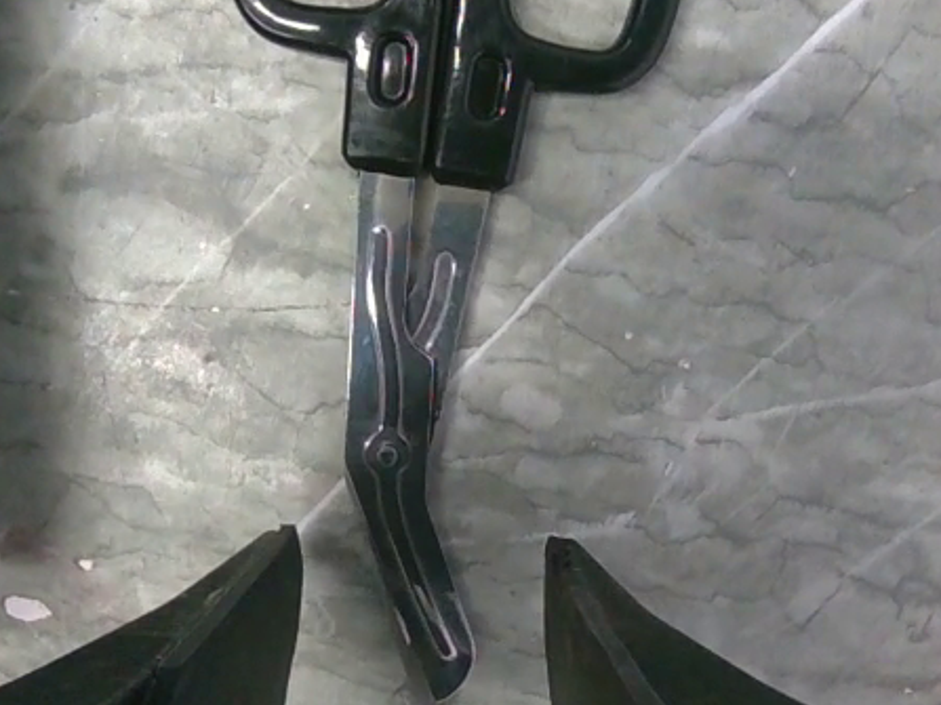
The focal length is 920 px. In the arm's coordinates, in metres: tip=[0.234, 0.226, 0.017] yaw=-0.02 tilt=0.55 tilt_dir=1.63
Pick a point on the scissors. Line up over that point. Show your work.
Scissors: at (445, 59)
Spot straight below the gripper: (420, 536)
Error right in the picture ≈ 0.004 m
Error up in the picture ≈ 0.075 m
Picture right, in the arm's axes = (cos(yaw), sin(yaw)) = (cos(-0.02), sin(-0.02)) = (1.000, -0.020)
Picture up, in the arm's axes = (-sin(yaw), cos(yaw)) = (0.020, 1.000)
Move = error right · picture right + error up · picture up = 0.004 · (1.000, -0.020) + 0.075 · (0.020, 1.000) = (0.005, 0.075) m
New position = tip + move = (0.234, 0.226) + (0.005, 0.075) = (0.239, 0.301) m
Distance to move = √(0.005² + 0.075²) = 0.075 m
Lined up already (within 0.02 m)? 0.075 ≥ 0.02, so no
